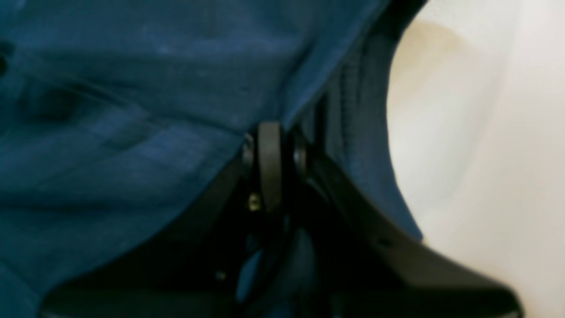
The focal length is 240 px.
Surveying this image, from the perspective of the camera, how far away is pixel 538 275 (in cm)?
15.2

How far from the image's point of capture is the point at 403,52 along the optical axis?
0.449ft

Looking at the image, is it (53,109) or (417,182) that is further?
(417,182)

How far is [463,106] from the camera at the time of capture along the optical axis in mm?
142

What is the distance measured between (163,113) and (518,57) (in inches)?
8.08

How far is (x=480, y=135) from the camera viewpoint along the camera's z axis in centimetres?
14.4

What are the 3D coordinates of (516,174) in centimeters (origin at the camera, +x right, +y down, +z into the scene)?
(14.4, 0.9, 14.7)

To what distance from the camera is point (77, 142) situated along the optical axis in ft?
0.327

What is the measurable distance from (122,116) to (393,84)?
137mm

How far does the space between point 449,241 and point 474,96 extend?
0.087 m

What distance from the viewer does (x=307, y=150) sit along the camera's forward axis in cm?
9.6

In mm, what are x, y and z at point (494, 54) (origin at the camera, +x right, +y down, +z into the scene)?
(127, -63, 143)

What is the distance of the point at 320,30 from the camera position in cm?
11.0

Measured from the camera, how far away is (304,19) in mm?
108

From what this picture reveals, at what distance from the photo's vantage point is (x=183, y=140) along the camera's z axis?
0.107 m

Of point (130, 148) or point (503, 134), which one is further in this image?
point (503, 134)

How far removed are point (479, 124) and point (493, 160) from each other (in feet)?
0.078

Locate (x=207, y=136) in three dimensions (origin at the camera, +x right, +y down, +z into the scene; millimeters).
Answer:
(-34, -10, 108)

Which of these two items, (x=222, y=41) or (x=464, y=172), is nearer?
(x=222, y=41)

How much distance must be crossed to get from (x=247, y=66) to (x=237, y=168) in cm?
4.7
